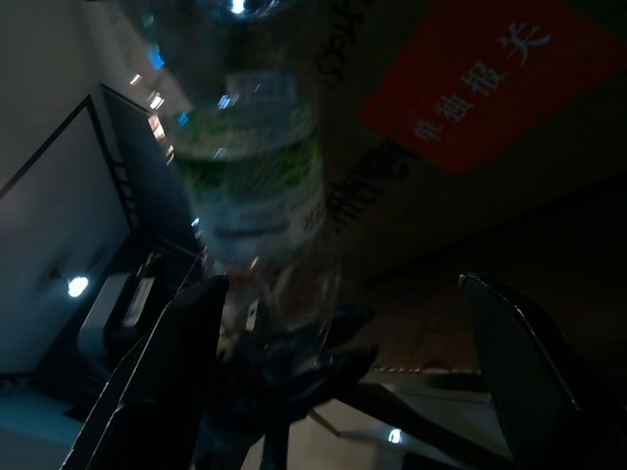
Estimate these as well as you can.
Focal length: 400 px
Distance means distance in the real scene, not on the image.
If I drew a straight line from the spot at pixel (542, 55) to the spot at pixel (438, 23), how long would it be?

36 millimetres.

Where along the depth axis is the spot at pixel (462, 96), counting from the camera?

154 millimetres.

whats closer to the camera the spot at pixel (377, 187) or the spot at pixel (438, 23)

The spot at pixel (438, 23).

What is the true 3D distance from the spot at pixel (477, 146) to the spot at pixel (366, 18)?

71 millimetres.

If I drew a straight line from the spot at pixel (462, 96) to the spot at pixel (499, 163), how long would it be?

38 millimetres.

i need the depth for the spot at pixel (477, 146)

170 millimetres.

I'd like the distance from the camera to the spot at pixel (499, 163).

173 millimetres.

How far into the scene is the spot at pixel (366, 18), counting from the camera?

142 millimetres.

